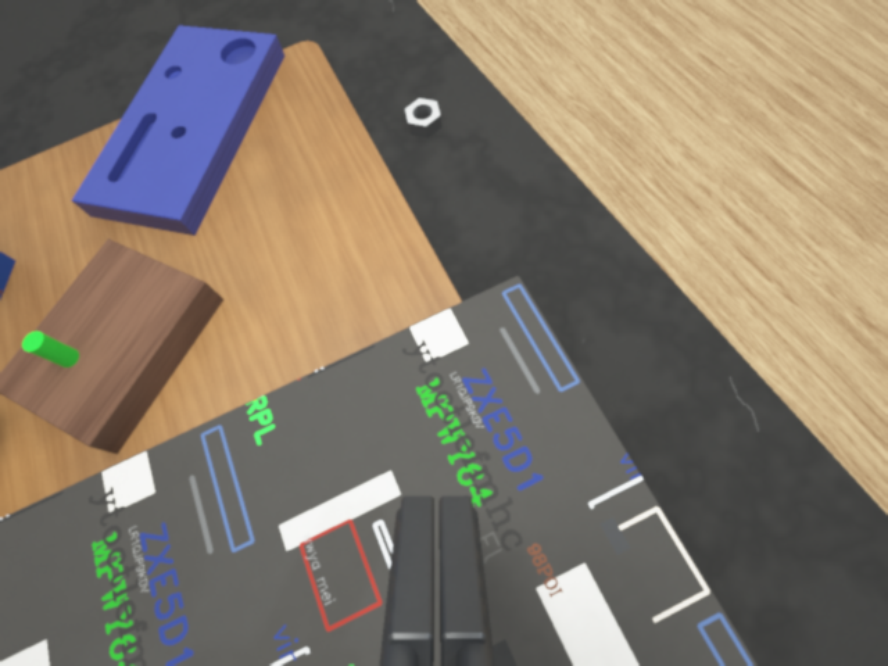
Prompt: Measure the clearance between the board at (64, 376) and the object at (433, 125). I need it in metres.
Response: 0.122 meters

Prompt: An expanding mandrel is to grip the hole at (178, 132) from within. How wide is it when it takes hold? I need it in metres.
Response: 0.008 meters

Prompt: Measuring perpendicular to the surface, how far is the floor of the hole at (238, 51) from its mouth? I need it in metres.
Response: 0.005 meters

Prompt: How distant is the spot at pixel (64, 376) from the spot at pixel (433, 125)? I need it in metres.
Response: 0.196 meters

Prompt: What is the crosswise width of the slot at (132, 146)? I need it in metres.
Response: 0.008 meters

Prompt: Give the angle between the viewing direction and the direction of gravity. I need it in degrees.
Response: 24°

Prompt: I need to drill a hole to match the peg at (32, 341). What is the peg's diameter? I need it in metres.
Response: 0.008 meters

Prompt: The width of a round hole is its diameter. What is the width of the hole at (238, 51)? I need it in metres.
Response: 0.020 meters

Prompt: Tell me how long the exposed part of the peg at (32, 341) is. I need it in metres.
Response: 0.019 meters

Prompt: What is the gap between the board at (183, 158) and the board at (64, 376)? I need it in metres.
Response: 0.017 meters

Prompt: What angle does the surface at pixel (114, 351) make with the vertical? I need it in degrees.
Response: 90°

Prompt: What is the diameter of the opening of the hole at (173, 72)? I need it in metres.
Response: 0.010 meters

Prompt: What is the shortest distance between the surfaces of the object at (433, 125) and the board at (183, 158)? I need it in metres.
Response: 0.082 meters

